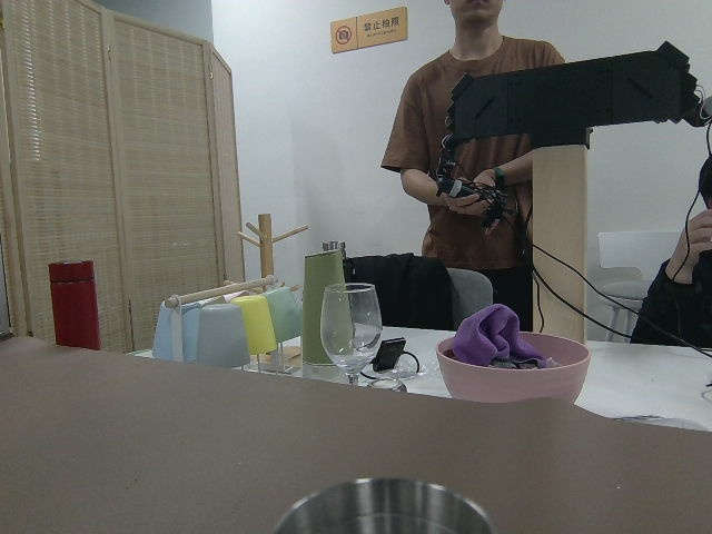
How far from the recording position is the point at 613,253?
2046 millimetres

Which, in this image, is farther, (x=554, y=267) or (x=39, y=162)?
(x=39, y=162)

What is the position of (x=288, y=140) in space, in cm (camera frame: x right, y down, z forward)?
(-35.8, -68.2, 272.7)

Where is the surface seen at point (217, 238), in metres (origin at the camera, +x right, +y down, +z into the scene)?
(-0.530, -0.120, 1.974)

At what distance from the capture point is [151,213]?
5.739ft

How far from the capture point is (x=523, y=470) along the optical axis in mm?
356

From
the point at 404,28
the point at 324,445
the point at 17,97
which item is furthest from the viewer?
the point at 404,28

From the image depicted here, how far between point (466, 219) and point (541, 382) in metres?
0.875

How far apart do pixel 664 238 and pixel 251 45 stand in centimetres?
219.5

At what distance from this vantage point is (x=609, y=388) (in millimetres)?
795

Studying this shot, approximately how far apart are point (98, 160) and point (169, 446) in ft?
4.574

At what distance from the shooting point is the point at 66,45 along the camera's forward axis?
1.452 meters

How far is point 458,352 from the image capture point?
689 mm

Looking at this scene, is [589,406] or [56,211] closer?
[589,406]

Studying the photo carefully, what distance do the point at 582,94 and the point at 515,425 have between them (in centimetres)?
74.7

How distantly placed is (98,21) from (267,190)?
51.71 inches

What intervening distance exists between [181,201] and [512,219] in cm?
114.3

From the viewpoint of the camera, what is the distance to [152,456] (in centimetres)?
39.9

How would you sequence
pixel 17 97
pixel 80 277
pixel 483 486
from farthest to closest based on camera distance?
pixel 17 97, pixel 80 277, pixel 483 486

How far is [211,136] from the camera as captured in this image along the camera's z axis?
1.938m

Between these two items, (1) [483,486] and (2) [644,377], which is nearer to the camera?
(1) [483,486]

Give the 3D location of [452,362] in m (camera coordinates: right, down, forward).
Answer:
(0.119, 0.114, 0.642)

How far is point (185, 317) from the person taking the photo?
74.4 cm
